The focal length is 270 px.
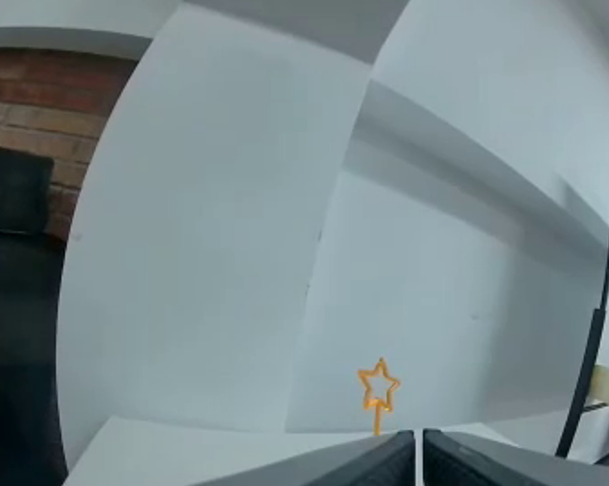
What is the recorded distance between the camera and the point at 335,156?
49.0 cm

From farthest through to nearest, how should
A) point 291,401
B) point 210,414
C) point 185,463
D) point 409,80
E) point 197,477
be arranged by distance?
point 291,401 > point 409,80 > point 210,414 > point 185,463 > point 197,477

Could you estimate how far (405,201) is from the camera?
70.3 cm

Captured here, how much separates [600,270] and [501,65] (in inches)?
47.59

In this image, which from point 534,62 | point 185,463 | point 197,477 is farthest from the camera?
point 534,62

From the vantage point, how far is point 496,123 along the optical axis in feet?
1.97

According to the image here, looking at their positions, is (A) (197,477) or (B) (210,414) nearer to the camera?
(A) (197,477)

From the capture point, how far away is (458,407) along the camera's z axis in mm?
672

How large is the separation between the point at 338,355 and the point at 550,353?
95.9 cm

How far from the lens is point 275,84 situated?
1.590 feet

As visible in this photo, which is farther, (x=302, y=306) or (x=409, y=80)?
(x=409, y=80)

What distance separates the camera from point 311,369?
2.038ft

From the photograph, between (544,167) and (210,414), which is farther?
(544,167)

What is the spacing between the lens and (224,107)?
46.8cm

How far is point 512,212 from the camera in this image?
77.0 cm

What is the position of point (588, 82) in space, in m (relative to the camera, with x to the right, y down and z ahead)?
(1.176, -0.864, 0.766)

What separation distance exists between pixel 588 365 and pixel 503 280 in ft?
1.30

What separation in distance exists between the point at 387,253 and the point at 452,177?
1.055 ft

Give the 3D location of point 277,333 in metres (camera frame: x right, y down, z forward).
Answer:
(-0.049, 0.144, 0.444)

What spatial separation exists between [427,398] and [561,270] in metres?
0.83

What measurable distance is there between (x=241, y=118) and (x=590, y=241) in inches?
49.46

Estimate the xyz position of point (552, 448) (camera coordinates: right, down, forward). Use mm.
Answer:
(1187, 1044, 731)

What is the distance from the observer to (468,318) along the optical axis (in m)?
0.70
